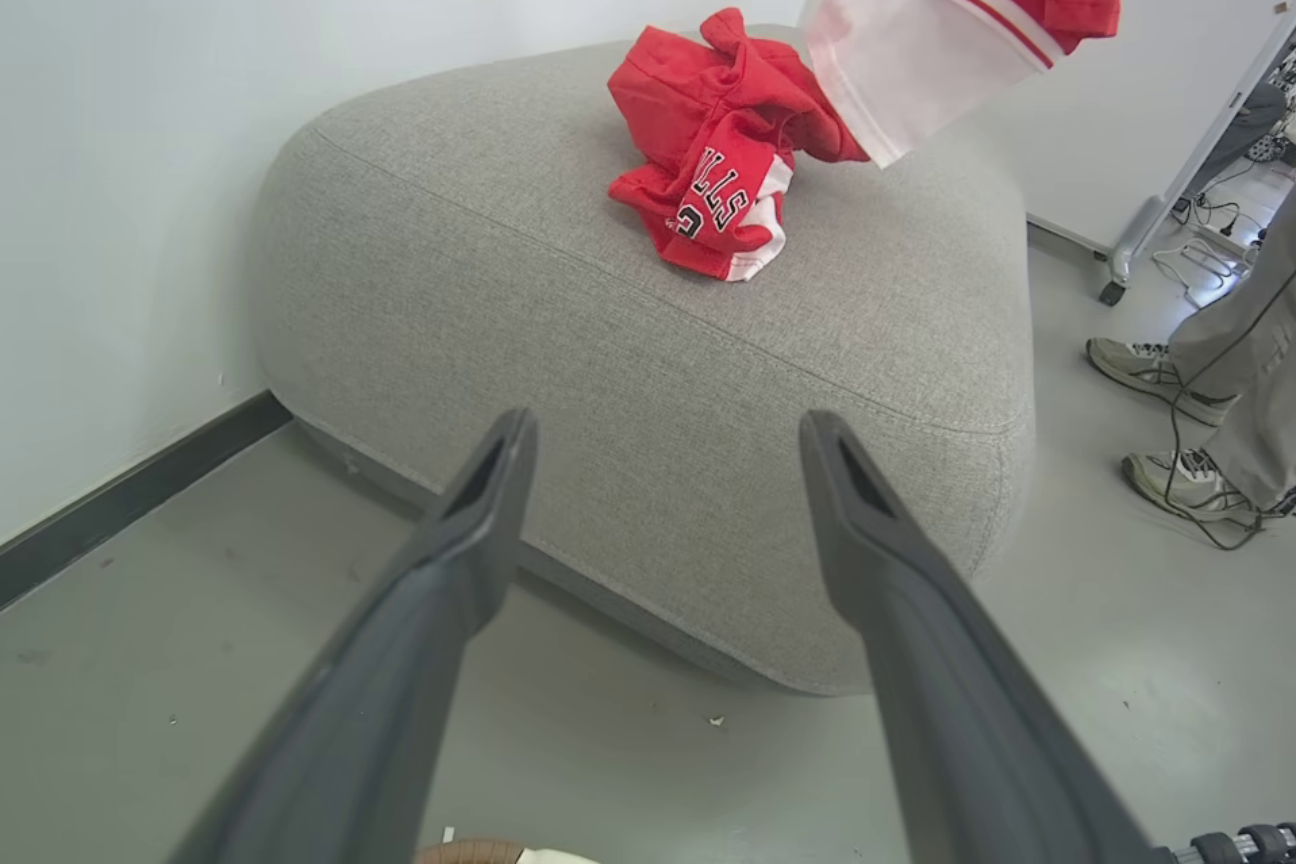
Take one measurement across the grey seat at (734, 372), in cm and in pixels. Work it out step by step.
True span ≈ 53.8 cm
Endpoints: (249, 238), (1033, 456)
Span in the image = √((1033 - 249)² + (456 - 238)²) = 814 px
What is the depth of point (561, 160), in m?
0.43
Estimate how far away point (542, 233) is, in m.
0.39
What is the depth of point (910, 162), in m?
0.60
